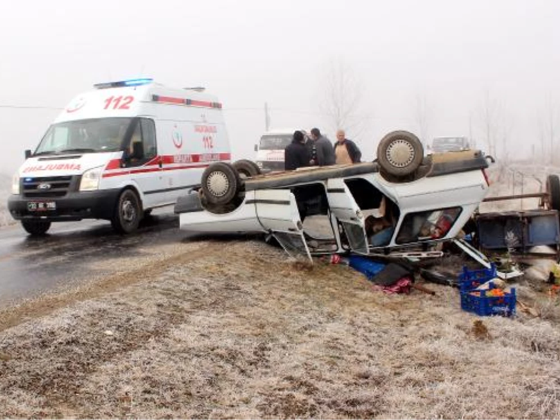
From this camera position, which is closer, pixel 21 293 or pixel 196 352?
pixel 196 352

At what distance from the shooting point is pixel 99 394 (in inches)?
140

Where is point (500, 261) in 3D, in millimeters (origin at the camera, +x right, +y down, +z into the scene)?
(3254, 763, 8424)

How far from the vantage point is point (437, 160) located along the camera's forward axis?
7390mm

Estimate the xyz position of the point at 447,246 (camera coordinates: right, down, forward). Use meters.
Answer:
(2.55, 0.55, 8.69)

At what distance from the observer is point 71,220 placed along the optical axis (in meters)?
9.44

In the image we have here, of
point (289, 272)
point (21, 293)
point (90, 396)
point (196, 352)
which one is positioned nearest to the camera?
point (90, 396)

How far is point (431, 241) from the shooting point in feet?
25.3

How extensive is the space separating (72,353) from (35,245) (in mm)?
5803

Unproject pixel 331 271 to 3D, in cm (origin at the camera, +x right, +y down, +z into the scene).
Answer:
(66, 79, 738)

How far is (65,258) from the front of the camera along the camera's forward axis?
7817 mm

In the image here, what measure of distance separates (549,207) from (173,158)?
269 inches

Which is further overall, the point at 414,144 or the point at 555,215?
the point at 555,215

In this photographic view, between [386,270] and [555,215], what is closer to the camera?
[386,270]

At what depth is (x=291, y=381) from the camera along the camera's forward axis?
4.12 metres

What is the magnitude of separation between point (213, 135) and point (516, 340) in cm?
899

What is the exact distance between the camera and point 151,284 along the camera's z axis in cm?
576

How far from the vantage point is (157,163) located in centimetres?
1075

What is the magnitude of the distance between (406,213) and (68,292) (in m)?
4.24

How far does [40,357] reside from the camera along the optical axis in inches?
153

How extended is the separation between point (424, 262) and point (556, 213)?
223cm

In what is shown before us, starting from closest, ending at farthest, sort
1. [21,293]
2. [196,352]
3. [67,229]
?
[196,352], [21,293], [67,229]

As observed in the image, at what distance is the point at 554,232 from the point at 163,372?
6.83 m
